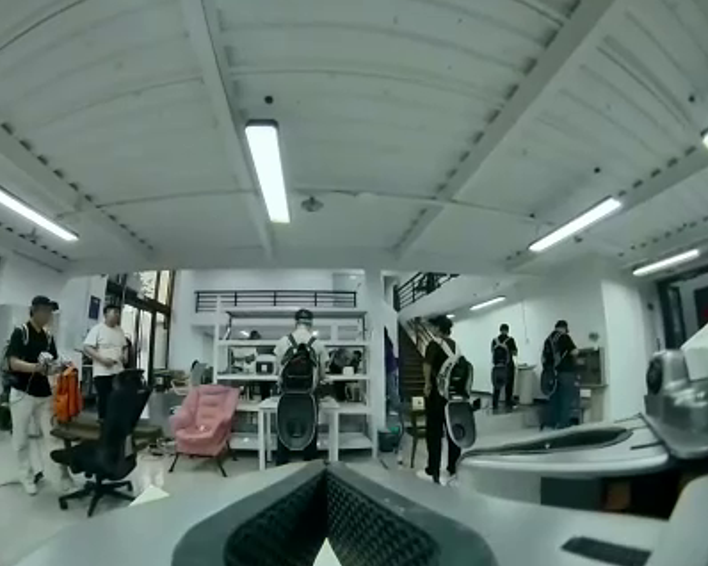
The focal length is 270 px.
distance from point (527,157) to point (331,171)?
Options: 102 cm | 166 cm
166 cm
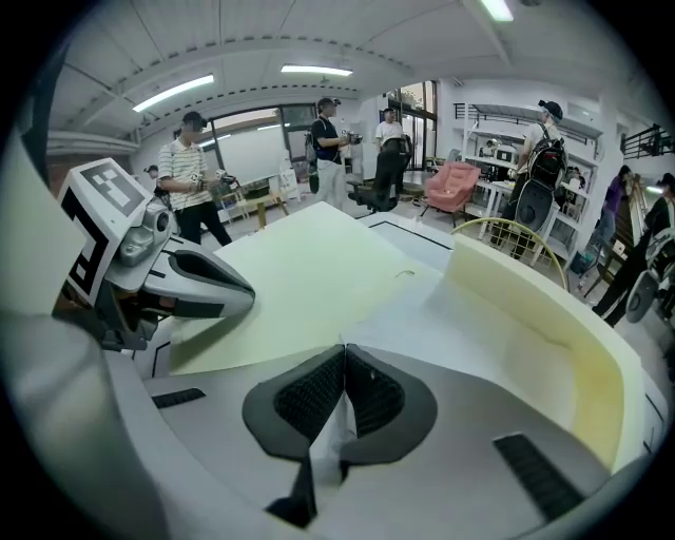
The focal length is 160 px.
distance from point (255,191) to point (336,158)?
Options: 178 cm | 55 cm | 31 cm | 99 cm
99 cm
